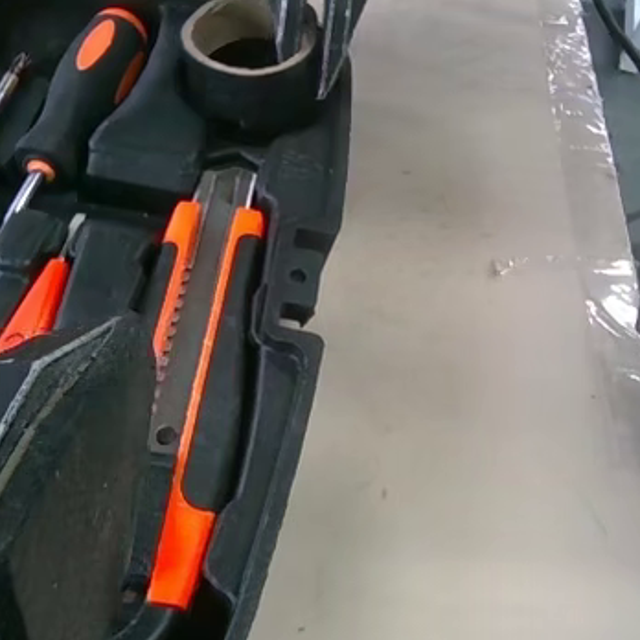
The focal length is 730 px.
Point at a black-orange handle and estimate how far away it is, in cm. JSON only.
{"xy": [96, 72], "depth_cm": 23.9}
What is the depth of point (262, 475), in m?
0.170
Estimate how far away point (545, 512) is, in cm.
19.6
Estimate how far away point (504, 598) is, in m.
0.181
